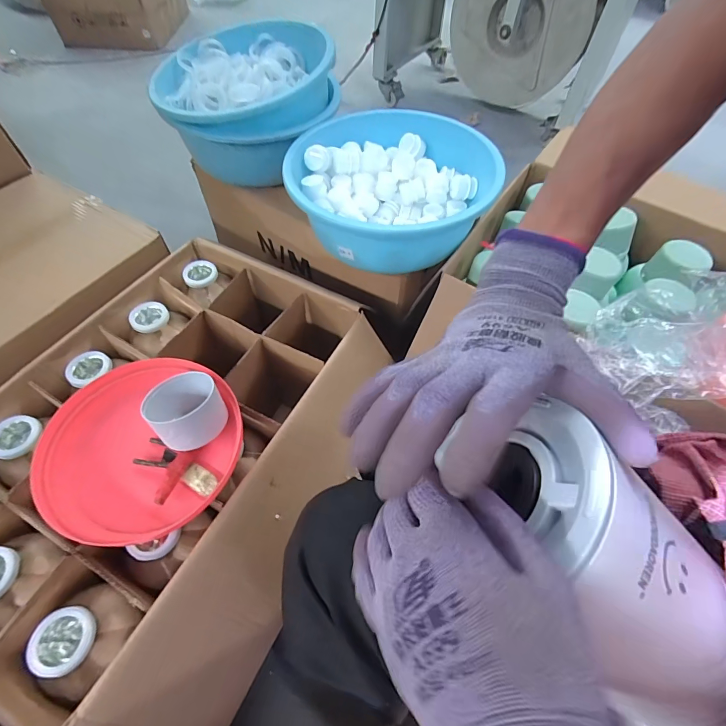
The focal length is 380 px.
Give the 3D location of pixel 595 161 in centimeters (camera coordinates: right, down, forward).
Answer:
(14.2, -12.3, 23.4)

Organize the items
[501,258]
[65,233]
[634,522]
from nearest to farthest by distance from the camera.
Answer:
[634,522], [501,258], [65,233]

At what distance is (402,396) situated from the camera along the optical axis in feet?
0.622

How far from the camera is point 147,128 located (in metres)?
1.363

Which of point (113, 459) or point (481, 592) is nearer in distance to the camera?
point (481, 592)

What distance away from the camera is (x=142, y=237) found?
0.699m

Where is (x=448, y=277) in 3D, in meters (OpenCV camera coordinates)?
(0.133, -0.133, 0.596)

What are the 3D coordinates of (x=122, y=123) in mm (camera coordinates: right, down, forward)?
(-884, -880, 1404)

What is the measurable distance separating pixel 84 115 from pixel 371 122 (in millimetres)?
1349

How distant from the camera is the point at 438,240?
581 millimetres

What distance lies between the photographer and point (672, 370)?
19.85 inches

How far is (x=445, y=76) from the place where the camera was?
1759mm

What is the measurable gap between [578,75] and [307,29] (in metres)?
1.294

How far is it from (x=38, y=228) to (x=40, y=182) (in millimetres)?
127

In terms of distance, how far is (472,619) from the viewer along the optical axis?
0.439ft

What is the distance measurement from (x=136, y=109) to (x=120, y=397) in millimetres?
1405

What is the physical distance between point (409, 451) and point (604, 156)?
0.709ft

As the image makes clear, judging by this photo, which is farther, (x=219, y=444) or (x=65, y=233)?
(x=65, y=233)

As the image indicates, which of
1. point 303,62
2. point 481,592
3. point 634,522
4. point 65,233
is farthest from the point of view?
point 303,62

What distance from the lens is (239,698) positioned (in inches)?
18.07

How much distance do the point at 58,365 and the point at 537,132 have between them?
167.3cm

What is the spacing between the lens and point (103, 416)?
48.4 cm

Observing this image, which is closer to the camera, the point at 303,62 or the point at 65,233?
the point at 65,233
